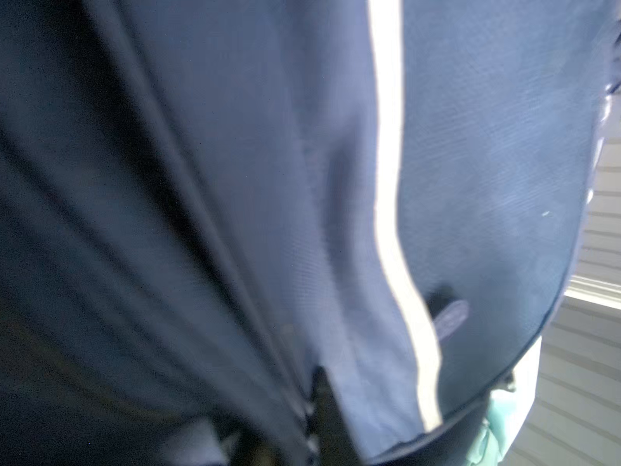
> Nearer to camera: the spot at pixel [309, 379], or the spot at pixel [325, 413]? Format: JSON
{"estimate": "spot at pixel [325, 413]"}
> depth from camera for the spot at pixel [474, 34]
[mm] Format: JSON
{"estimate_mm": 74}
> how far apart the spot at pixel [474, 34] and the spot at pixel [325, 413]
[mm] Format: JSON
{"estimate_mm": 104}
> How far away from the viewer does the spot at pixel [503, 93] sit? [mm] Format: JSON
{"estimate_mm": 90}
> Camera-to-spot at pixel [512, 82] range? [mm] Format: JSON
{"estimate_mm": 91}
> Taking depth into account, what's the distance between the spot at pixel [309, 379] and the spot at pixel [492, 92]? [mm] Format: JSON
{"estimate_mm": 107}
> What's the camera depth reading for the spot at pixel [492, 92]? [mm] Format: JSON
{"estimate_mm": 88}
